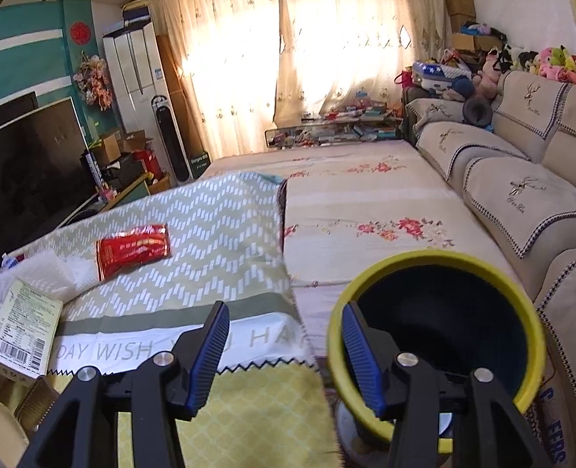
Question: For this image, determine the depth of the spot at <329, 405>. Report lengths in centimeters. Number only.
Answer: 15.9

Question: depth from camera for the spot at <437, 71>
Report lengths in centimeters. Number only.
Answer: 162.4

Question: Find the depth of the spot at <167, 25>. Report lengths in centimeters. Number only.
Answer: 202.5

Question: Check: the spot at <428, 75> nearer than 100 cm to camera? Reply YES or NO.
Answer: NO

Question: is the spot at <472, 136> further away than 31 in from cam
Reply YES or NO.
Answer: YES

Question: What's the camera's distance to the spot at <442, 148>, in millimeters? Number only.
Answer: 1395

